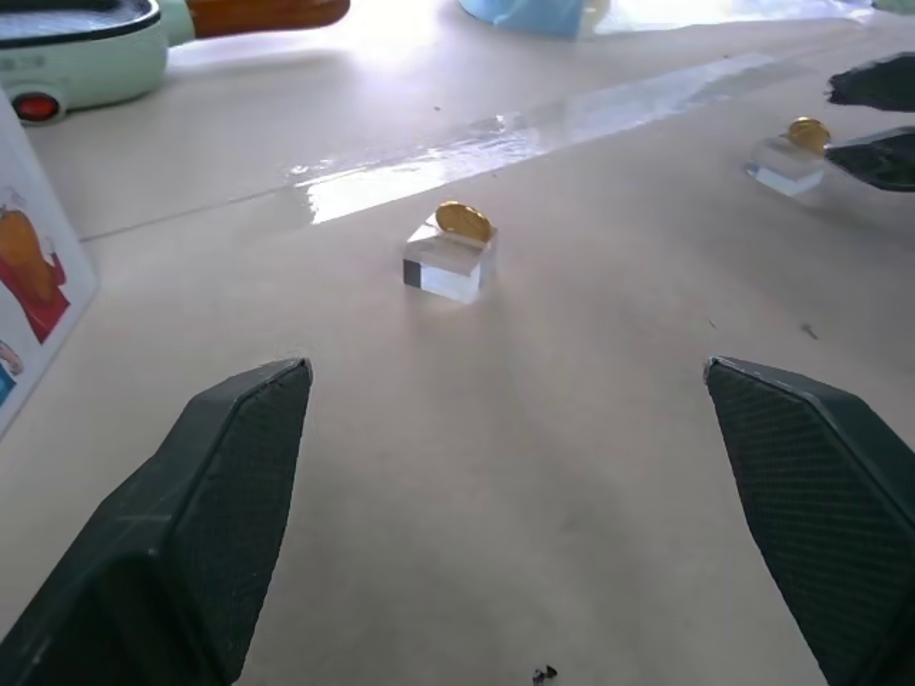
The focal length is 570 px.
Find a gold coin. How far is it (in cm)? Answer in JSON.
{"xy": [462, 220], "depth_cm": 20.7}
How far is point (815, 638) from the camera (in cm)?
7.0
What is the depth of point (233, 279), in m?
0.208
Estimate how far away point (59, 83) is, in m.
0.285
